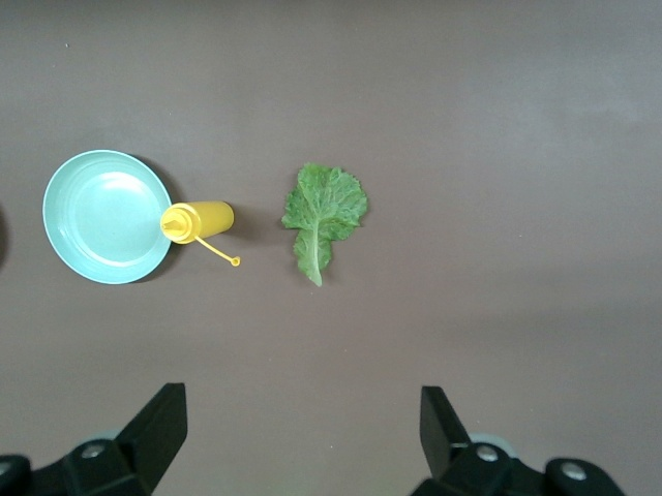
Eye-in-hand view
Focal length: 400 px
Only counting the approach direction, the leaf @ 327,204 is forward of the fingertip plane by 42.1 cm.
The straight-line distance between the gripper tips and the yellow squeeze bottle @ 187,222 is 34.3 cm.
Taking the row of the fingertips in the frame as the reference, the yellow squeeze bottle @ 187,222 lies above it.
